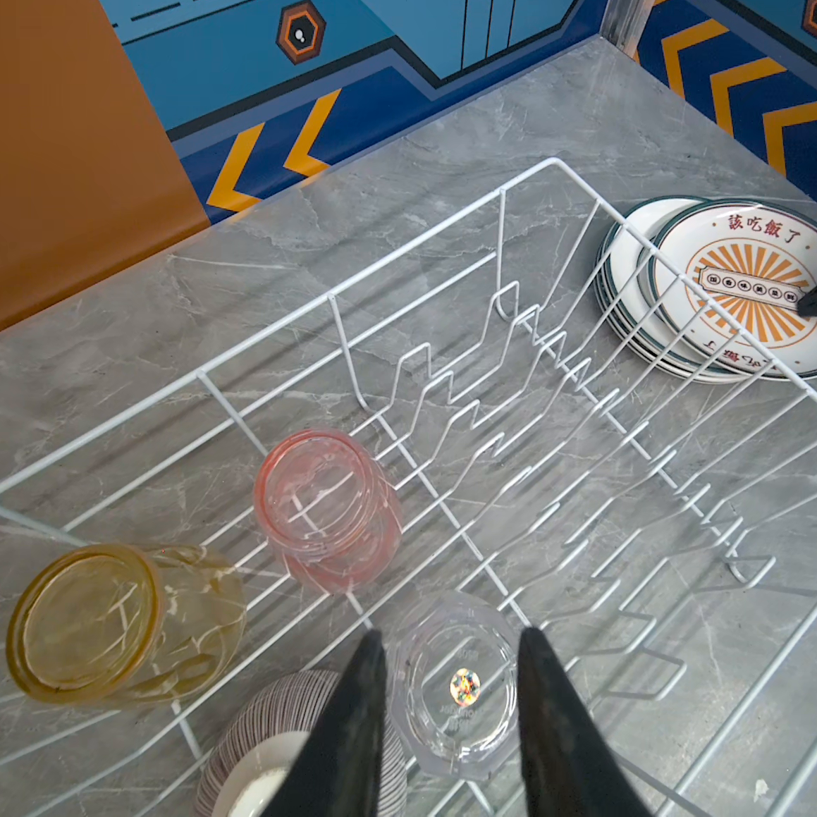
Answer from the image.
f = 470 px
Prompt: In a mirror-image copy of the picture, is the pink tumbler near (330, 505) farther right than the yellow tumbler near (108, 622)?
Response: No.

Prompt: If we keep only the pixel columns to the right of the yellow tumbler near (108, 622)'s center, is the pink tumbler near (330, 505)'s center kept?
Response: Yes.

